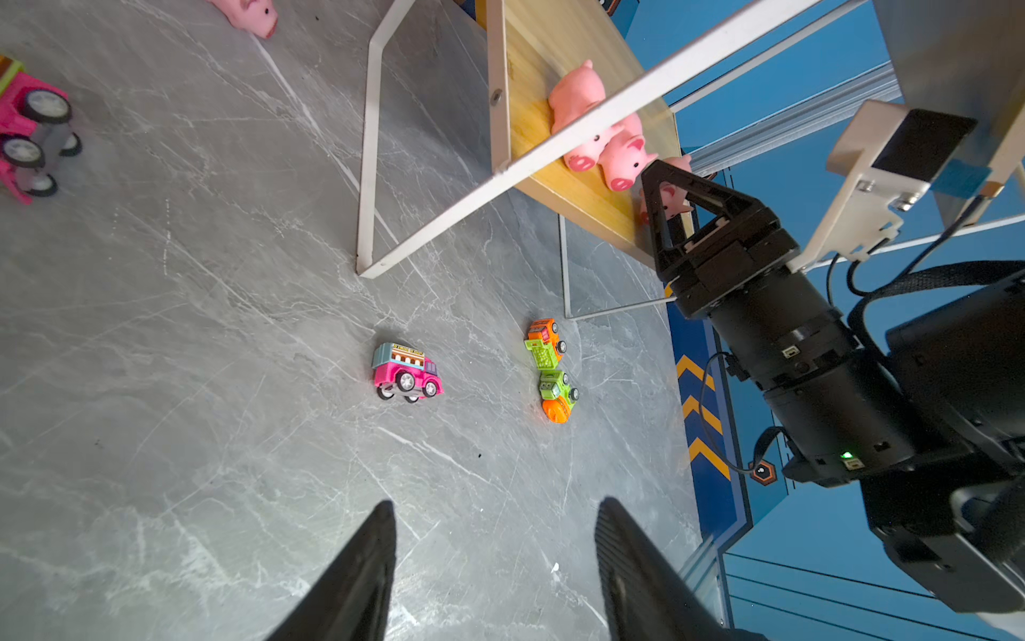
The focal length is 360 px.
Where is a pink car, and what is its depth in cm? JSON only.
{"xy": [403, 370], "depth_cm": 25.7}
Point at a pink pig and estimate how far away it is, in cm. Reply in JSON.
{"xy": [578, 92], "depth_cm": 18.6}
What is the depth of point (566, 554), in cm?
39.4
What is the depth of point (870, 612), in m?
0.589
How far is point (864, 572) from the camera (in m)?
0.598
